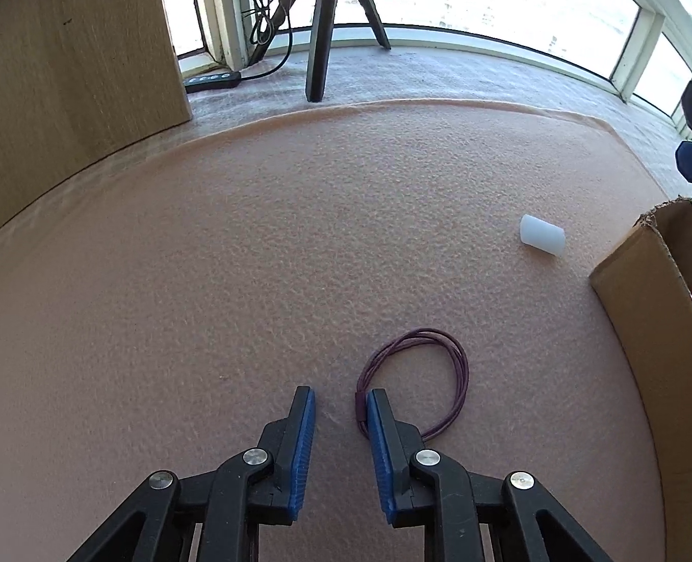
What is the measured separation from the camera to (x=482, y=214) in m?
0.178

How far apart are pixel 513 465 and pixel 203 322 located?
0.522 ft

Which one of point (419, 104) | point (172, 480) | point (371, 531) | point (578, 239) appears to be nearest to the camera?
point (172, 480)

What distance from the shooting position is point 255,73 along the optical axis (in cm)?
27.7

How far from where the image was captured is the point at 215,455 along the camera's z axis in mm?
108

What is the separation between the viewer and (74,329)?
132 mm

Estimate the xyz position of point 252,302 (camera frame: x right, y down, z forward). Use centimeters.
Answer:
(-4.4, 1.0, 14.4)

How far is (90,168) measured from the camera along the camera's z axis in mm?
211

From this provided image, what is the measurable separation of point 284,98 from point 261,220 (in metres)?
0.155

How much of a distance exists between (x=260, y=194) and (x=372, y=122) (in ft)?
0.362

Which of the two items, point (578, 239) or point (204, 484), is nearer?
point (204, 484)

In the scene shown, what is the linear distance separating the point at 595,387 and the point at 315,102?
292mm

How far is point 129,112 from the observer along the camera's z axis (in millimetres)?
200

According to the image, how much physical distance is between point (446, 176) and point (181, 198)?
0.566 feet

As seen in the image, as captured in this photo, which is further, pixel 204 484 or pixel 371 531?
pixel 371 531

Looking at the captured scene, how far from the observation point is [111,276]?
0.150 metres

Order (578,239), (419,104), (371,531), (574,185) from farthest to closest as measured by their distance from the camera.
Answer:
(419,104) > (574,185) > (578,239) > (371,531)

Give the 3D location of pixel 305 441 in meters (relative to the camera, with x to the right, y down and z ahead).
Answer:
(-0.013, 0.050, 0.088)

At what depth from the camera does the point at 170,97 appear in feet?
0.685

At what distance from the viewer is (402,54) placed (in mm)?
327

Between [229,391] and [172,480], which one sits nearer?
[172,480]

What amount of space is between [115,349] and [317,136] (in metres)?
0.188

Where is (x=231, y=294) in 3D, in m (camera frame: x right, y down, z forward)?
(-0.055, 0.006, 0.146)
